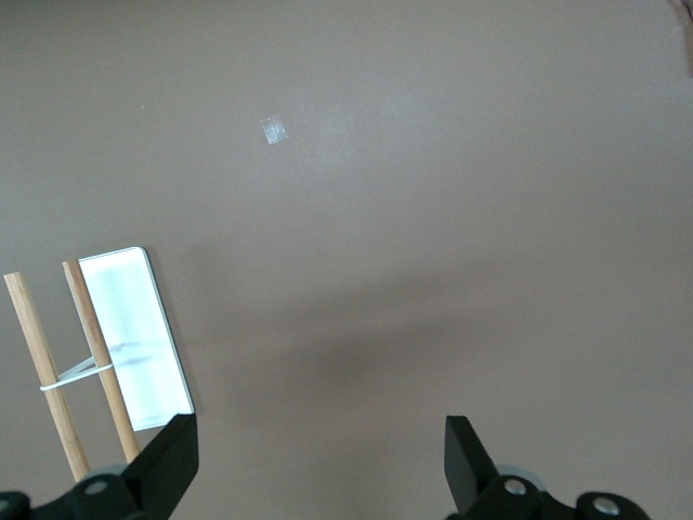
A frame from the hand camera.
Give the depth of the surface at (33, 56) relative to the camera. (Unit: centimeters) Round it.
It's about 50 cm away.

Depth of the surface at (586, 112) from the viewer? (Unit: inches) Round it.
The camera is 20 in from the surface at (586, 112).

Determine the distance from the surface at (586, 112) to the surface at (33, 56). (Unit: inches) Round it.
Around 26 in, point to point.

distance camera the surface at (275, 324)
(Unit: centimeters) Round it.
It's roughly 54 cm from the lens.

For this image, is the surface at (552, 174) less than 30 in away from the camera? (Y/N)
Y

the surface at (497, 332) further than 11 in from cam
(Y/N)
Y

